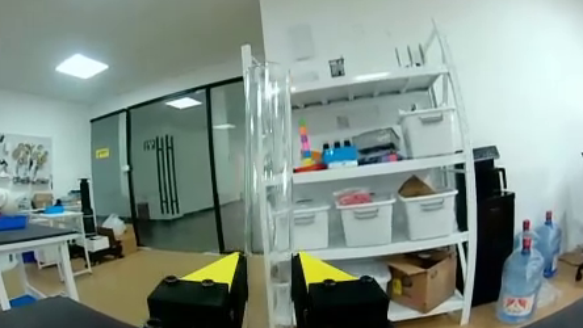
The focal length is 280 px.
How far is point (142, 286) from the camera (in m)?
2.287
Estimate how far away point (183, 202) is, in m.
3.687
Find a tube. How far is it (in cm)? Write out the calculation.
Pixel: (267, 179)
Edges: (246, 253), (292, 252)
Apparent size = sqrt((292 - 246)^2 + (253 - 252)^2) = 46 px
Real size: about 1.6 cm
Distance = focal length * real size / apparent size = 280 * 1.6 / 46 = 9.7 cm
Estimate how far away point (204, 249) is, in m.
3.554
